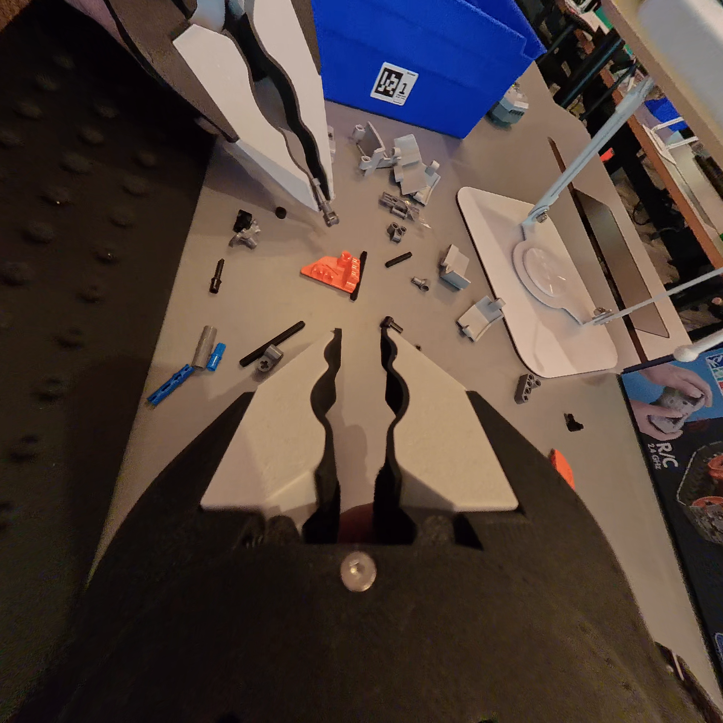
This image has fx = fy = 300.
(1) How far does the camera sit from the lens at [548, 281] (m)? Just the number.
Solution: 0.322
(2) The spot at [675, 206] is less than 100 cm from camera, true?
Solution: No.
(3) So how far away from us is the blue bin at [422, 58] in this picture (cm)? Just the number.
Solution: 27.8
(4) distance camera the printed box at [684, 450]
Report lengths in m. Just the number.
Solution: 0.272
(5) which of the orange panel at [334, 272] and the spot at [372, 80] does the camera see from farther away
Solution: spot at [372, 80]
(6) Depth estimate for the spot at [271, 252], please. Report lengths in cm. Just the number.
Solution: 20.6
